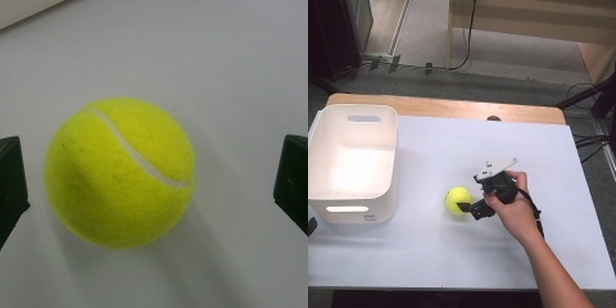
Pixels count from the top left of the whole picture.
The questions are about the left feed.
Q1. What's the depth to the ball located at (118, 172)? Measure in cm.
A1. Roughly 10.7 cm

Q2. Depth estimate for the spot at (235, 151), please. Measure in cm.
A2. Roughly 17.7 cm

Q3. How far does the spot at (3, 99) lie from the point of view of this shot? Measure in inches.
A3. Roughly 7.5 in

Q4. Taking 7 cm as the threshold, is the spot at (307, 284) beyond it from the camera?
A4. Yep

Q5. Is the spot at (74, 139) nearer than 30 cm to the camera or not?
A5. Yep

